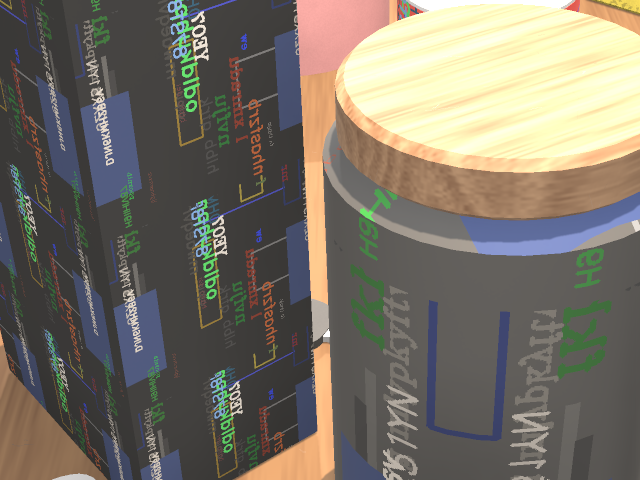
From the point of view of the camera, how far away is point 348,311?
0.952 ft

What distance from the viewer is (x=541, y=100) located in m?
0.266

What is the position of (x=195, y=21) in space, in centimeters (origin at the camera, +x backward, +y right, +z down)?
(-29.2, -2.9, -5.2)

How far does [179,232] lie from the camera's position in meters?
0.319

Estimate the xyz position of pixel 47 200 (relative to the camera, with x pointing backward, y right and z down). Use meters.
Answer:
(-0.326, -0.072, -0.010)

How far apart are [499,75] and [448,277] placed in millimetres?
49

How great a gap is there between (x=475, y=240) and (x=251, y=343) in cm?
11.7

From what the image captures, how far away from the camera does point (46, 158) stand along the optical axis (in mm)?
314

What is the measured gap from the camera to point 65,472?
384mm

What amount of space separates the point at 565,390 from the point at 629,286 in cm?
2.8

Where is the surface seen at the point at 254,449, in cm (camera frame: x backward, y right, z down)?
(-37.8, -2.0, 6.4)

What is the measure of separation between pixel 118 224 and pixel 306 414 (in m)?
0.110

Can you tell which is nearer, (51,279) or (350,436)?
(350,436)

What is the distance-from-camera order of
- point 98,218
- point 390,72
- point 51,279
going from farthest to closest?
point 51,279 → point 98,218 → point 390,72

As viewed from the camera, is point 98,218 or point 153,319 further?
point 153,319

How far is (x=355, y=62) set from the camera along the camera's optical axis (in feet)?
0.929

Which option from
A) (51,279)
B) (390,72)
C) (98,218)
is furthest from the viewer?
(51,279)

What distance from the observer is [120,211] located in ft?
0.997

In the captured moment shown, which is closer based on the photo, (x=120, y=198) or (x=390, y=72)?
(x=390, y=72)

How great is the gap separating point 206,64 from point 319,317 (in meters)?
0.156

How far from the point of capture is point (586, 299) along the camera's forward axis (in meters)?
0.263

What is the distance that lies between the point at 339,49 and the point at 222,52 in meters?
0.297

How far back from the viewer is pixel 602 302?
26.6cm
